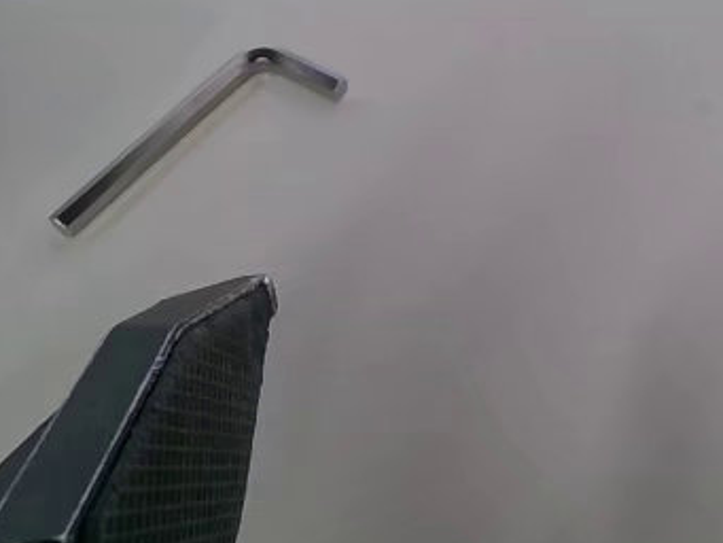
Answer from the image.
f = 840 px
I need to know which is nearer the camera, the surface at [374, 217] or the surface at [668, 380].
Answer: the surface at [668, 380]
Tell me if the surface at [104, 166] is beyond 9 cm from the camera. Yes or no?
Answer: yes
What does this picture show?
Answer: A silvery L-shaped hex key lies on a plain pale surface, with a dark gripper finger with a textured inner face reaching in from the lower left.
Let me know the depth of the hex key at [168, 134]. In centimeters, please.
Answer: about 19.7 cm
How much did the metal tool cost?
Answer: I can't tell its price from the photo.
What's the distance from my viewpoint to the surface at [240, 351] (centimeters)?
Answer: about 9.4 cm
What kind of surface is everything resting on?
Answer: It's a plain, smooth, pale greyish-white surface.
